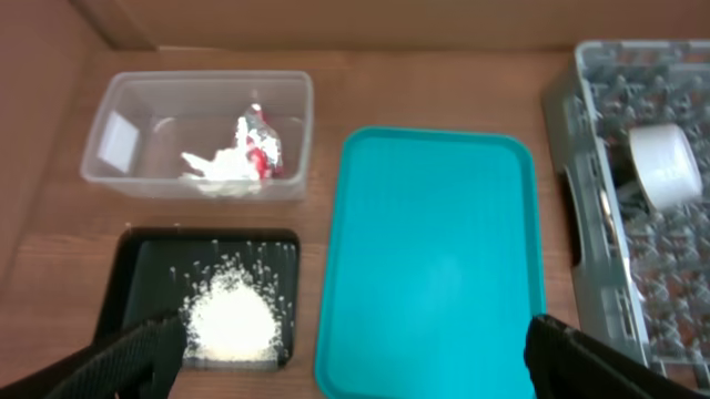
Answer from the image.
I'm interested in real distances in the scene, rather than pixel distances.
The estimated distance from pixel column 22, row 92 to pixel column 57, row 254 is 10.5 inches.
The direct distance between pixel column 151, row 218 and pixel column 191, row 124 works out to 7.0 inches.
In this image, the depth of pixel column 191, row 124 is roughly 25.0 inches.
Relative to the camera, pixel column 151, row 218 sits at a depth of 22.7 inches.
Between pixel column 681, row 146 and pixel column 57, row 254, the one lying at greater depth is pixel column 57, row 254.
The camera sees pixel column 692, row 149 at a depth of 22.1 inches.
